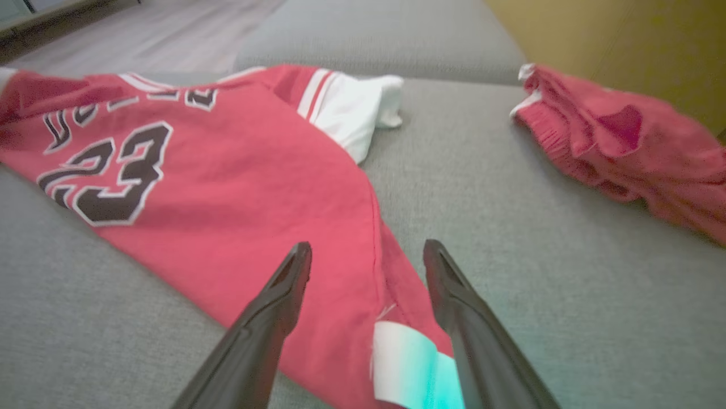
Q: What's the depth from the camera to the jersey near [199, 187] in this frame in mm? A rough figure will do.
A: 161
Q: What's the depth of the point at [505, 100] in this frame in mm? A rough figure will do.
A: 287
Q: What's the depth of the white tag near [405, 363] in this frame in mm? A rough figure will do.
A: 95
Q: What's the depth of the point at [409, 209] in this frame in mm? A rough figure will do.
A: 174
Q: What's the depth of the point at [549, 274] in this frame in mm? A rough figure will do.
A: 150
